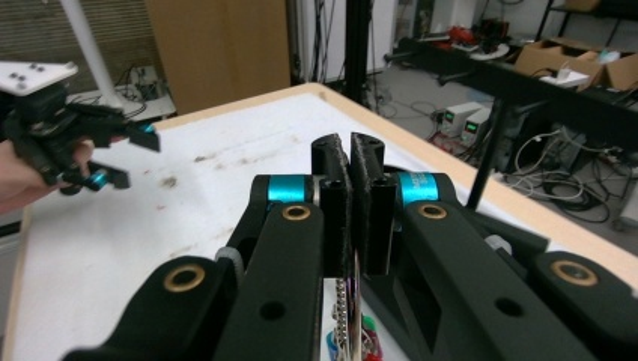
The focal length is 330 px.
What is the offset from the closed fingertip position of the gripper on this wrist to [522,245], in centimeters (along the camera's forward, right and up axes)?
(13.0, 14.4, -4.0)

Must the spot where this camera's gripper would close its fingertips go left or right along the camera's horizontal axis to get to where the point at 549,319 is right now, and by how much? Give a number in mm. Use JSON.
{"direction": "right", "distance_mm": 26}

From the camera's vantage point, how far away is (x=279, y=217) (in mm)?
74

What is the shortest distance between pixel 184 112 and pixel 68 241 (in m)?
1.667

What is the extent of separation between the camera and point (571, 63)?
78.98 inches

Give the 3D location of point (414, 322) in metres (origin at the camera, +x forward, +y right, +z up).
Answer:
(0.076, 0.023, -0.033)

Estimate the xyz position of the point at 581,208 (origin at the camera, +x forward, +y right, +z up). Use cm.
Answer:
(137.6, 112.0, -11.6)

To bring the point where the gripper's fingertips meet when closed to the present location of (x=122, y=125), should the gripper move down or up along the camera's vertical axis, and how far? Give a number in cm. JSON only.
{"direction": "up", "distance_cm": 7.2}

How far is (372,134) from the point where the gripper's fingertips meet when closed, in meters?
0.477

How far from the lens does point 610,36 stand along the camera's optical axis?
8.578 feet

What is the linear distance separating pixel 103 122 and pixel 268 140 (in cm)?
25.2

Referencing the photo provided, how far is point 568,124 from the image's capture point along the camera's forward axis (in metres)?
0.226

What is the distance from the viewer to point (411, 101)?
89.07 inches

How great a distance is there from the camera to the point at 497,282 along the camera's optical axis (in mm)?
56

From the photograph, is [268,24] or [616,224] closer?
[616,224]

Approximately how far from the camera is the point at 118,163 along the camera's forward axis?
51.2 centimetres

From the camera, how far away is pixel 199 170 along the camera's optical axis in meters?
0.493

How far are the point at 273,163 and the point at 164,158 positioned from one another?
0.580ft

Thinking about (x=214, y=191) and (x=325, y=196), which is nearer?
(x=325, y=196)

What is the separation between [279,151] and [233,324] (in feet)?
1.619

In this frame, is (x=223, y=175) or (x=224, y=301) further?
(x=223, y=175)

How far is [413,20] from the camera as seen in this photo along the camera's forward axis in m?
2.866

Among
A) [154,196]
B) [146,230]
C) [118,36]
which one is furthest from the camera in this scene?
[118,36]

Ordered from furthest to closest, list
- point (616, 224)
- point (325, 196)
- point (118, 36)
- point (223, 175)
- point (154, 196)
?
point (118, 36) → point (616, 224) → point (223, 175) → point (154, 196) → point (325, 196)

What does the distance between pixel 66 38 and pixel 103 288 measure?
2.387 meters

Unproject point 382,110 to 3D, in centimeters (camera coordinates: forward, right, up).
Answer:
(215.6, 42.9, 46.6)

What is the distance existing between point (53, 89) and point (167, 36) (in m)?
1.577
